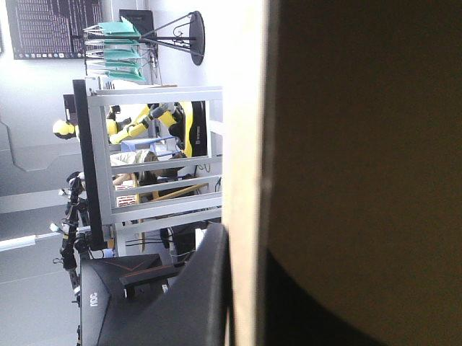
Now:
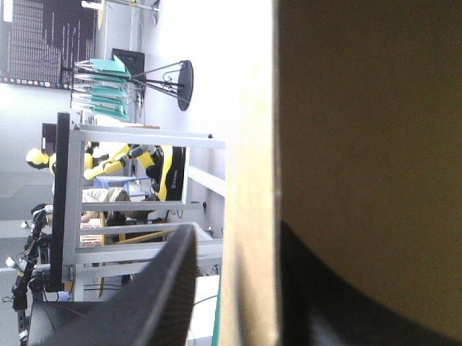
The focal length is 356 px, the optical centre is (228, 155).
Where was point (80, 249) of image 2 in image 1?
[116, 209]
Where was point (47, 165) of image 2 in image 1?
[74, 134]
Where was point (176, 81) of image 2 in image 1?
[187, 35]
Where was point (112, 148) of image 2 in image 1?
[133, 112]
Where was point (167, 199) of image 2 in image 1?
[194, 155]
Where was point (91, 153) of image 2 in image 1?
[114, 119]
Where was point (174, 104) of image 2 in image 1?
[188, 60]
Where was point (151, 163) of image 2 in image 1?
[173, 121]
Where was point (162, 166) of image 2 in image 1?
[185, 124]
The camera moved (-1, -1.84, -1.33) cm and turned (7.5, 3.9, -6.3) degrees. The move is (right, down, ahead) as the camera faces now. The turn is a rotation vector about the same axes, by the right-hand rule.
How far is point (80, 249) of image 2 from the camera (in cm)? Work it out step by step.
In image 1: (116, 209)
Lens distortion: small
With the camera's turn undone = (116, 209) rotated by (-7.5, -3.9, 6.3) degrees = (77, 245)
Shift in y = 245 - 249 = -4 px, too small to triangulate
Depth by eye ≈ 170.4 cm
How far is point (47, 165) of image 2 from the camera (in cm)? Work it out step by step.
In image 1: (74, 134)
Lens distortion: small
With the camera's turn undone = (74, 134) rotated by (-7.5, -3.9, 6.3) degrees = (46, 162)
Shift in y = 162 - 165 = -3 px, too small to triangulate
Depth by eye ≈ 341.7 cm
